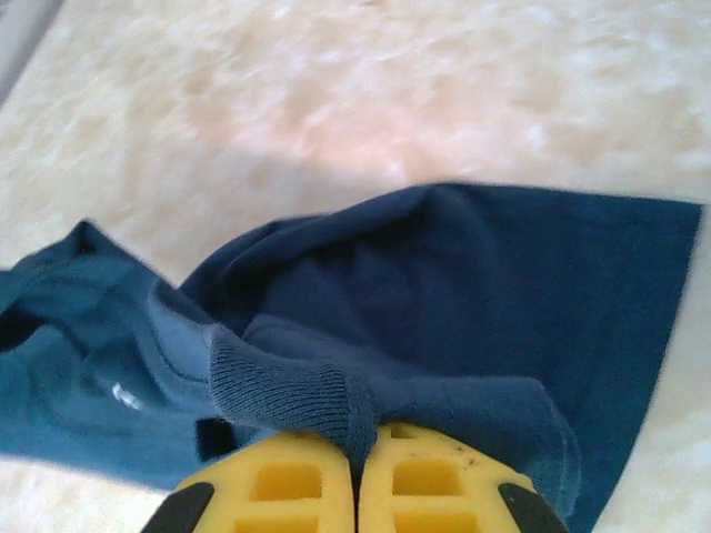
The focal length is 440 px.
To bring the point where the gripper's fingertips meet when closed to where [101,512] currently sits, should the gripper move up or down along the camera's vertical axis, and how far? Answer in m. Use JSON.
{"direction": "down", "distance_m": 0.128}

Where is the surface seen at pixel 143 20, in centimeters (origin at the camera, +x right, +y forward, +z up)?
(-23.9, 48.8, 28.3)

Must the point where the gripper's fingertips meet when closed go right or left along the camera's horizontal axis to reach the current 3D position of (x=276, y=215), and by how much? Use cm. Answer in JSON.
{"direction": "left", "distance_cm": 5.8}

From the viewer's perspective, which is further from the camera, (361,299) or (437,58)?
(437,58)

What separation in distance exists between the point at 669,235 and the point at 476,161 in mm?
109

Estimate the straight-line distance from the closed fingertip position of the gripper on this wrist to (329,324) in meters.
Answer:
0.156

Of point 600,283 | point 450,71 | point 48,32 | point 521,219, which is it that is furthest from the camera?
point 48,32

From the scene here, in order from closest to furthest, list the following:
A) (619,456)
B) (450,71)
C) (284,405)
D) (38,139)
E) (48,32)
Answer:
(284,405) < (619,456) < (450,71) < (38,139) < (48,32)

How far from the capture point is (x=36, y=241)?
16.98 inches

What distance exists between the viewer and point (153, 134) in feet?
1.341

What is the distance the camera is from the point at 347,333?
24.4 centimetres

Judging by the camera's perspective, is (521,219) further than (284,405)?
Yes

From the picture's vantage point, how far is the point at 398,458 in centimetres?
7.1

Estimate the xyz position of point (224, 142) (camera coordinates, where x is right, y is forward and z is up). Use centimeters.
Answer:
(-10.9, 36.4, 10.7)

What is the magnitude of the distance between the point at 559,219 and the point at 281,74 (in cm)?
25.5

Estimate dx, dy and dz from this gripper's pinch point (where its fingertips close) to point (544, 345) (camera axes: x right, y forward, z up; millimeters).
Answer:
(91, 117, -1)

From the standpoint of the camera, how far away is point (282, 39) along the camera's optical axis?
1.238ft

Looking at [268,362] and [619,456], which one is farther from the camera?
[619,456]

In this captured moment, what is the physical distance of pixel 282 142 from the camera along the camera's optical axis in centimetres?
33.6

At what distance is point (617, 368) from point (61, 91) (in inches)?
24.39

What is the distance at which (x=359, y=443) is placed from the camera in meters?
0.075

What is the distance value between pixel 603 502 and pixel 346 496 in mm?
179

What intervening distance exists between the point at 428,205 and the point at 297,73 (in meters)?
0.182

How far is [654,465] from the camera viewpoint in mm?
185

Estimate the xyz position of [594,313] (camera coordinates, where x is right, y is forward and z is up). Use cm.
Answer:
(11.5, 20.8, -2.0)

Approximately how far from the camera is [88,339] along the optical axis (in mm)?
169

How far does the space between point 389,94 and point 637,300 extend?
205mm
